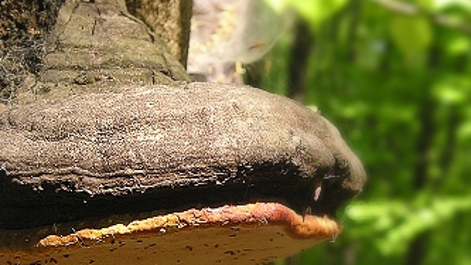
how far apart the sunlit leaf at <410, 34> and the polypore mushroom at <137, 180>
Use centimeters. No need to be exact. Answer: 66
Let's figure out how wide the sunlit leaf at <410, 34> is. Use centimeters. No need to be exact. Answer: 4
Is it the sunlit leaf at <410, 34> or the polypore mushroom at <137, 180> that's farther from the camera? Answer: sunlit leaf
